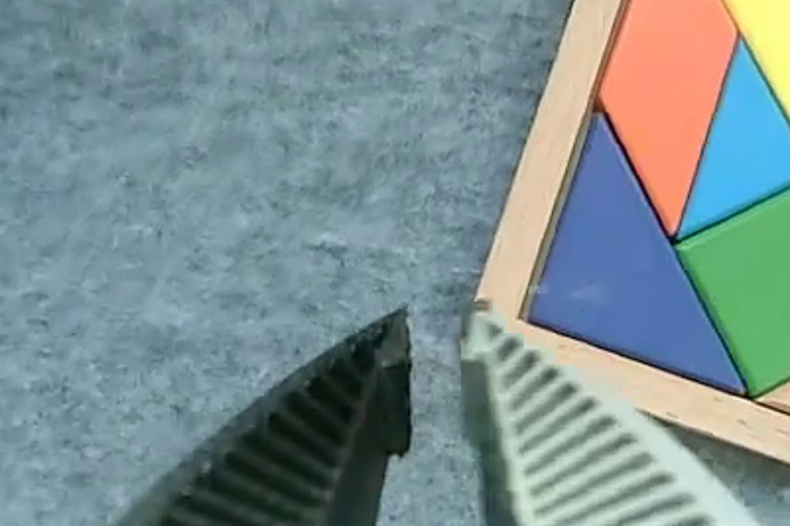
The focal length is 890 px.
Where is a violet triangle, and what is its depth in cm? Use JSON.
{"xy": [629, 268], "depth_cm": 19.0}
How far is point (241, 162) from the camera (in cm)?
19.9
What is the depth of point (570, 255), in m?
0.191
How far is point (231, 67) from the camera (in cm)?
20.3
